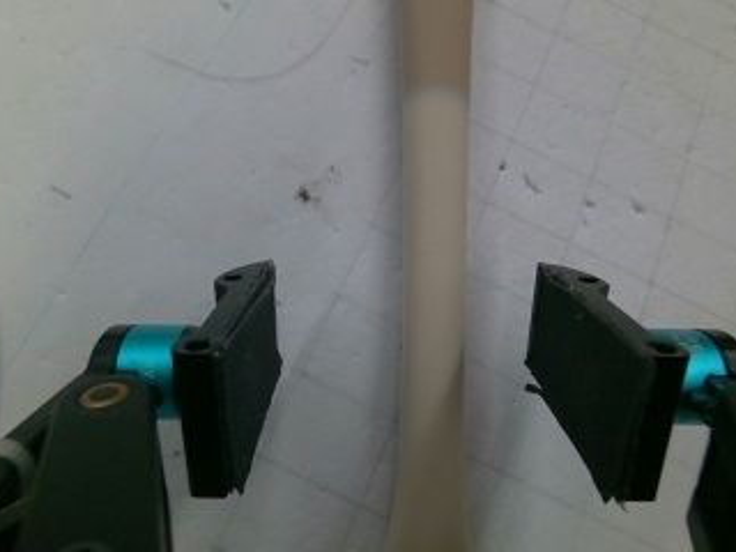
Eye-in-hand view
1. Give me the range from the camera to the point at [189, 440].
6.8cm
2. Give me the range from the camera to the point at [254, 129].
12.2cm
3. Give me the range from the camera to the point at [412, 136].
12.5cm
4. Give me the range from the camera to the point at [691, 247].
13.0cm
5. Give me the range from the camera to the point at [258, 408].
8.2cm
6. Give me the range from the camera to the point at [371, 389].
11.1cm
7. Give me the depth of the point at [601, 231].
12.8cm
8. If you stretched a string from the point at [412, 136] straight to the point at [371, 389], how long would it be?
6.3cm
